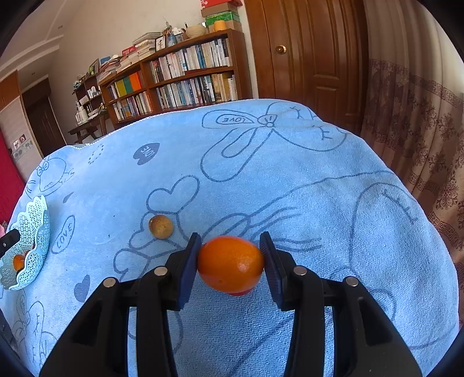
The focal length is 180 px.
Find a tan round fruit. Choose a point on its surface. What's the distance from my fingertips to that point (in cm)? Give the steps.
Where the fingertips would meet: pixel (231, 240), depth ≈ 12.9 cm
Tan round fruit: pixel (161, 226), depth ≈ 16.9 cm
Ahead = object depth - fingertip depth = 16.9 - 12.9 = 4.0 cm
Right of the fingertips ≈ -7.1 cm
Down from the fingertips ≈ -0.1 cm
Distance = √(ahead² + right² + down²) = √(4.0² + (-7.1)² + (-0.1)²) = 8.1 cm
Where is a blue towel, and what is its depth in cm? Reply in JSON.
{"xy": [290, 188], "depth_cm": 20.2}
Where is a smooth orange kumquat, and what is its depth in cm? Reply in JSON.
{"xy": [230, 264], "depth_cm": 9.4}
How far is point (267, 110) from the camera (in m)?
0.368
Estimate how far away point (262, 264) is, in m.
0.102
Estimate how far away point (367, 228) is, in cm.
13.2
